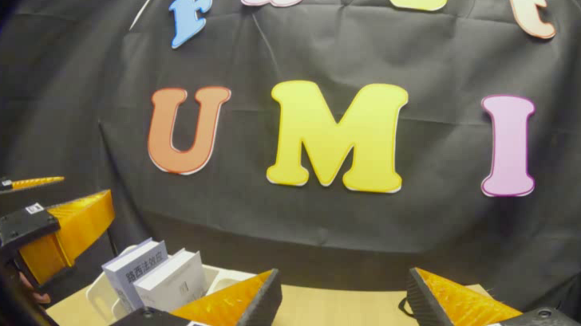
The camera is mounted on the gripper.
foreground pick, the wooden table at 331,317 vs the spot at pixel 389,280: the wooden table at 331,317
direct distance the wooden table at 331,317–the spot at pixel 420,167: 48.6 cm
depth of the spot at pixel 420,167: 57.8 cm
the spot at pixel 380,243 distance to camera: 61.6 cm
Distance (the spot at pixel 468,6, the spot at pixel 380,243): 78.7 cm
